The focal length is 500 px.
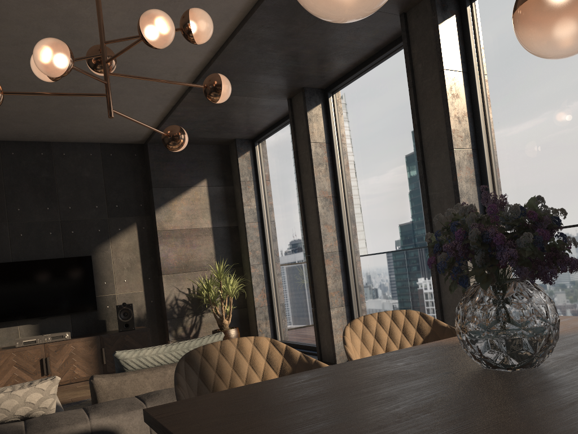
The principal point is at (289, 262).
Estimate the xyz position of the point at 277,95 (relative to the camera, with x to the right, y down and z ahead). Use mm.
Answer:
(-129, -1859, 5555)

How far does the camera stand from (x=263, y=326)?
705 cm

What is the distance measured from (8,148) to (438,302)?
5.42 m

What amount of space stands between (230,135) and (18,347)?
373 centimetres

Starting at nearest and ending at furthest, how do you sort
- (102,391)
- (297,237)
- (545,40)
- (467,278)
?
(467,278) → (545,40) → (102,391) → (297,237)

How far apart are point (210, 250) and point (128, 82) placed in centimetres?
279

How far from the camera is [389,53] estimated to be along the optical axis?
4.61 m

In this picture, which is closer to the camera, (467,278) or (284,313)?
(467,278)

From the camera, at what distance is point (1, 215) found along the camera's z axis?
19.9ft

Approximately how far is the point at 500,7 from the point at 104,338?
17.2ft

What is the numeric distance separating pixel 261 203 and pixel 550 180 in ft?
14.2

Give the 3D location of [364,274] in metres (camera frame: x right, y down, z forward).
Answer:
(0.79, 0.12, 5.25)

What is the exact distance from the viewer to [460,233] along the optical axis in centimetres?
106

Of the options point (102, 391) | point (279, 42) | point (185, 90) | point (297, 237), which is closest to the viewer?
point (102, 391)

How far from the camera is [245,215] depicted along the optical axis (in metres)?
7.04

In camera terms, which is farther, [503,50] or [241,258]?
[241,258]

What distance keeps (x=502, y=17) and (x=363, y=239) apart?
2360 mm

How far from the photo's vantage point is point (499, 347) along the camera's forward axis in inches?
40.8

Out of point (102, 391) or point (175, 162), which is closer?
point (102, 391)

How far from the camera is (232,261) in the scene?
7255 millimetres

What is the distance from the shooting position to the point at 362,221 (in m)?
5.20

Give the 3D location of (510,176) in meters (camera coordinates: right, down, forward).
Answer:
(1.62, -0.63, 3.63)

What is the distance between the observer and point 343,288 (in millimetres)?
5440
